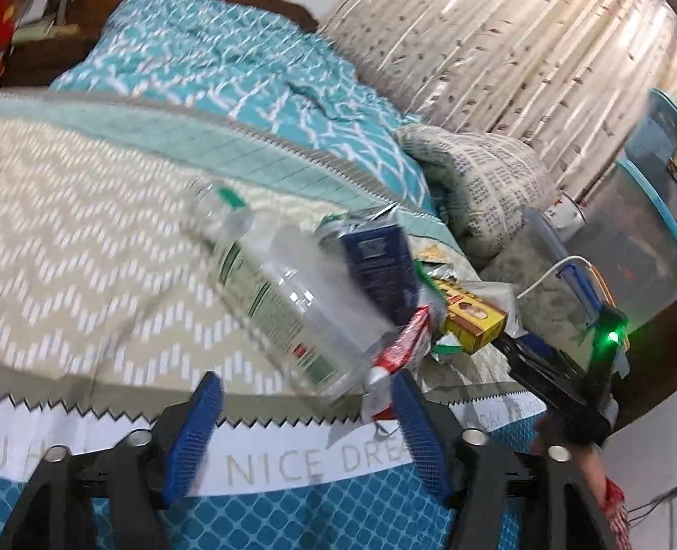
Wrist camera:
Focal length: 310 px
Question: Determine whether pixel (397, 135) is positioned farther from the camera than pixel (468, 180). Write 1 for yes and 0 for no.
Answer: 1

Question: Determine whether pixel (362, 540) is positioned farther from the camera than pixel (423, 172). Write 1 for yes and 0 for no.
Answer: 0

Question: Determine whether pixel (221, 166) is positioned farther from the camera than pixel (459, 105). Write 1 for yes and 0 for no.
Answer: 0

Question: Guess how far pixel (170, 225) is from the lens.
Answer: In this image, the depth of pixel (170, 225) is roughly 0.242 meters.

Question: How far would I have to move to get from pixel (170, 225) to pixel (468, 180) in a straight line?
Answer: The distance from pixel (170, 225) to pixel (468, 180) is 0.677 meters.

